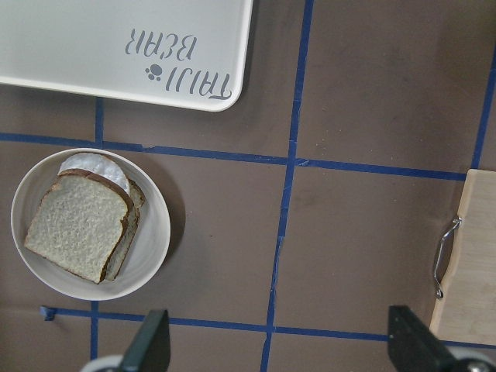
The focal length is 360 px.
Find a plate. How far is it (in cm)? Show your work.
Location: (155, 232)
Endpoints: (10, 224), (170, 224)
Apparent size = 170 - 10 = 160 px
Physical size ≈ 20.0 cm
Distance from the camera = focal length × physical size / apparent size = 360 × 20.0 / 160 = 45.0 cm
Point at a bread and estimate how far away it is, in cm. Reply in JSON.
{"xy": [77, 220], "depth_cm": 43.1}
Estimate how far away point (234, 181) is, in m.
0.464
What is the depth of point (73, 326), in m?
0.504
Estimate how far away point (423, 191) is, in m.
0.465
